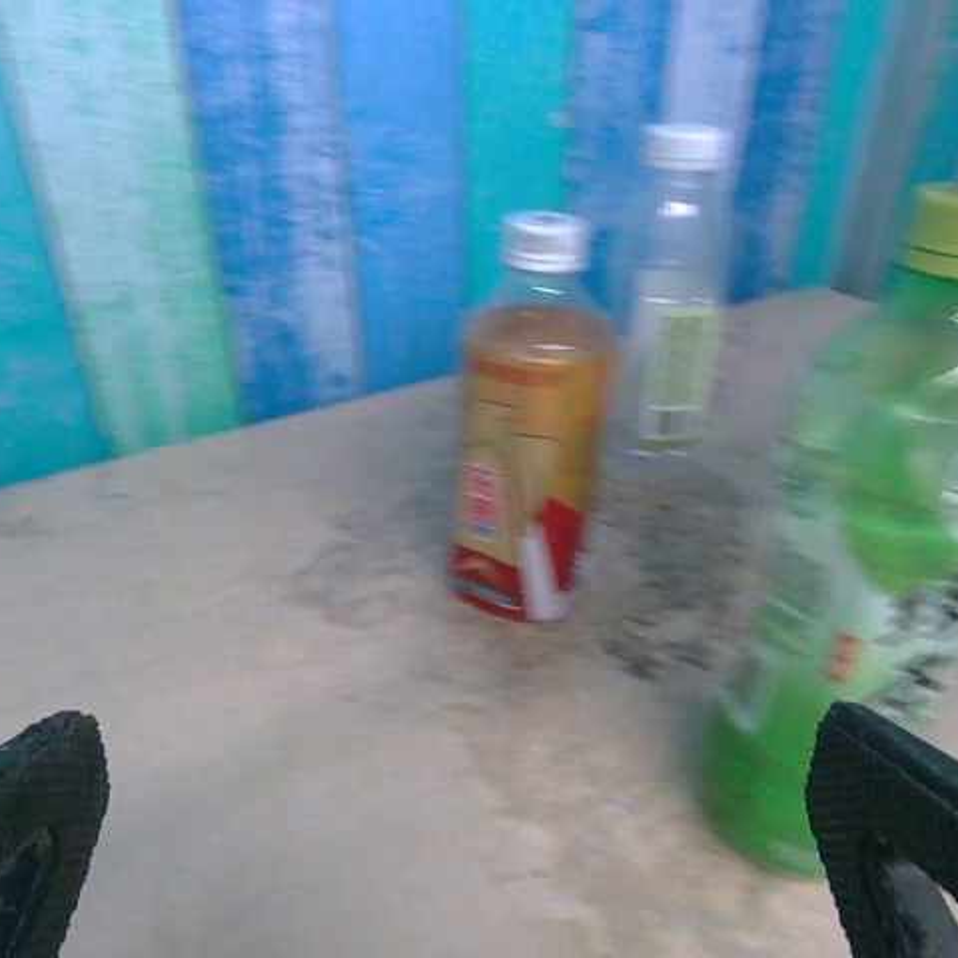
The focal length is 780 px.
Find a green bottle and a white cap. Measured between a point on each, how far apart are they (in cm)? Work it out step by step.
Green bottle: at (919, 450), depth ≈ 18.7 cm
White cap: at (537, 240), depth ≈ 29.9 cm
Difference across the image ≈ 11.6 cm
Depth difference = 29.9 − 18.7 = 11.2 cm
Total distance = √(difference across the image² + depth difference²) = √(11.6² + 11.2²) = 16.1 cm
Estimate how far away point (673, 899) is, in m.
0.26
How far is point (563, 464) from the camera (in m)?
0.33
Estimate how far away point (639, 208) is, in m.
0.41
